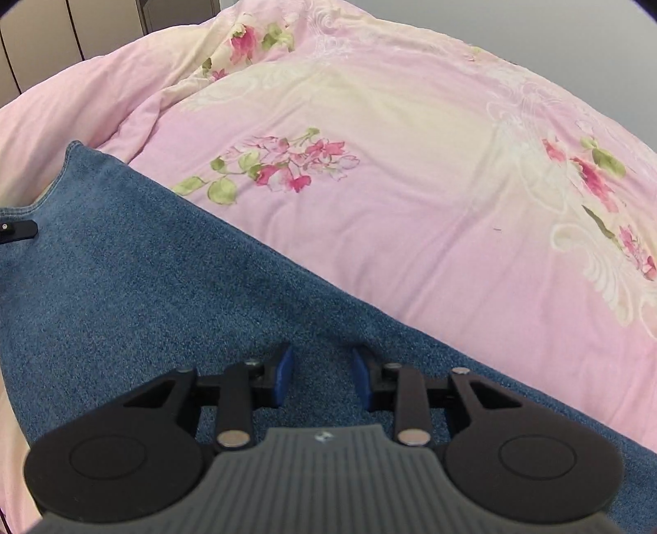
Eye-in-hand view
Report the depth difference of point 250,71 with respect to the pink floral bedcover at 411,164.
a) 126 mm
b) 251 mm
c) 499 mm
d) 63 mm
a)
What is the distance between the pink floral bedcover at 411,164 and point 276,301, measured point to point?
a) 99 mm
b) 164 mm
b)
So how far away from us is point 272,293 in this picture?
a) 98 mm
b) 67 mm
c) 143 mm
d) 46 mm
c)
I'd like the distance from the camera to point 504,192.
a) 2283 mm
b) 1039 mm
c) 215 mm
d) 473 mm
c)
Say which is more distant from the camera: point 314,21 or point 186,446.
a) point 186,446
b) point 314,21
b)
What's the camera depth reading for point 276,301?
a) 59 mm
b) 92 mm
c) 142 mm
c)
the depth at point 405,126?
a) 262 mm
b) 92 mm
c) 155 mm
a)
